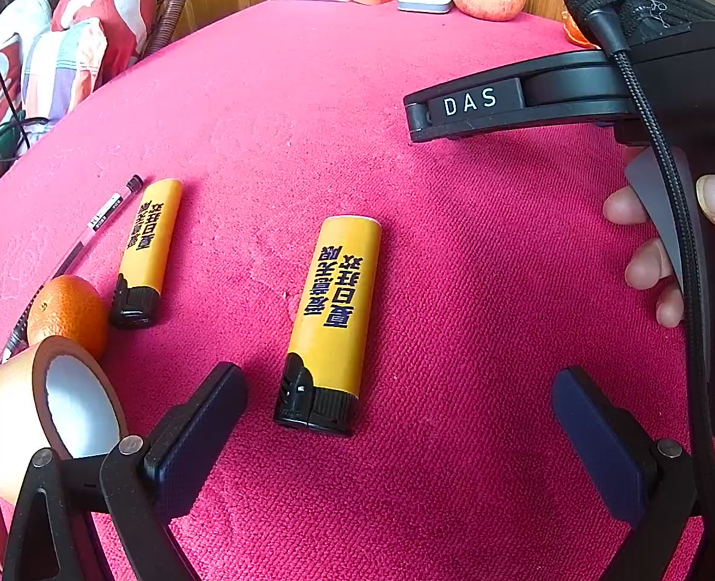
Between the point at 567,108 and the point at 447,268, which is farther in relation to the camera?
the point at 447,268

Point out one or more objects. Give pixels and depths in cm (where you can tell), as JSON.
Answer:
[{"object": "tape roll", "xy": [39, 411]}, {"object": "pen", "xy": [104, 219], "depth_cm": 16.3}]

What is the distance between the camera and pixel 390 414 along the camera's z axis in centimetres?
10.9

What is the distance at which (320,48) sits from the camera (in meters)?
0.265

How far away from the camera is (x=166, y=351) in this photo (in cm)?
12.7

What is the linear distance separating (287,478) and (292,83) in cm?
24.3

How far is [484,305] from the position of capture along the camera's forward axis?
0.126 m

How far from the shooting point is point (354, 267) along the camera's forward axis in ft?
0.408

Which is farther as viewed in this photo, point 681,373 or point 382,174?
point 382,174

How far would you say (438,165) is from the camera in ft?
0.553

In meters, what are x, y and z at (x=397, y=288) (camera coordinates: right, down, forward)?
(0.014, -0.001, 0.134)

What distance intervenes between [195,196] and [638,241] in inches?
8.62

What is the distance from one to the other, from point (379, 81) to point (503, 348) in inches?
7.71

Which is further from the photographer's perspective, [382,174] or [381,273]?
[382,174]

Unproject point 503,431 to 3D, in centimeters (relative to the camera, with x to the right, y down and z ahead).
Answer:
(4.4, 4.4, 10.2)

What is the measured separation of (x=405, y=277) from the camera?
0.446ft

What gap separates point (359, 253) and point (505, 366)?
0.063 metres

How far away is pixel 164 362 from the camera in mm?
124
